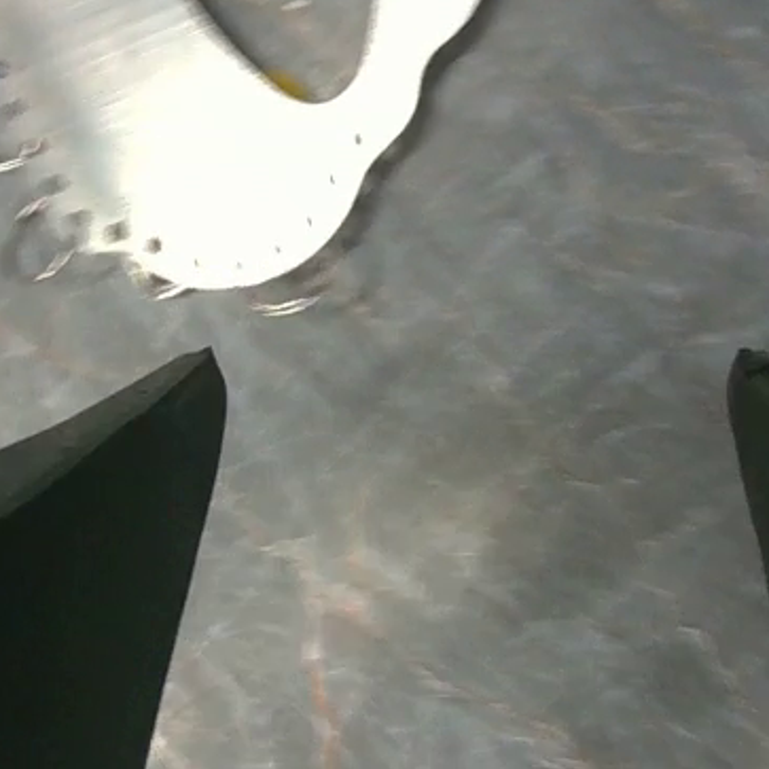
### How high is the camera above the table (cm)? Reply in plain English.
It's 19.1 centimetres up.

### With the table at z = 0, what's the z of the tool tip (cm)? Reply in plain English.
The drop is 4.5 centimetres.

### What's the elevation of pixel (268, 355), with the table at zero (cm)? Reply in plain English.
Its height is 0.0 centimetres.

